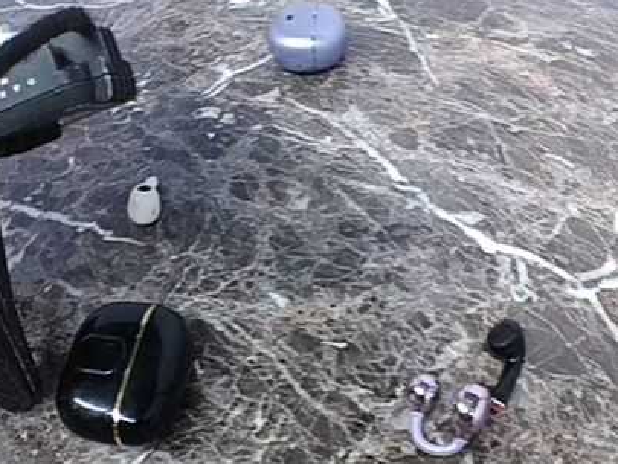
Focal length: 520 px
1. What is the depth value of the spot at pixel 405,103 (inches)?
The camera is 11.1 in from the spot at pixel 405,103.
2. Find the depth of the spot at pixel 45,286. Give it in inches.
Looks like 8.4 in.
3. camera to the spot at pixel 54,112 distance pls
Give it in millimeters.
Estimated at 129 mm.
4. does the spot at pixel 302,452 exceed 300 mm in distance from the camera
nope
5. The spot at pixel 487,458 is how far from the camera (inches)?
Roughly 6.0 in.
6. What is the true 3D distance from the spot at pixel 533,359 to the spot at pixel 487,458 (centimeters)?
4.2 cm or so.
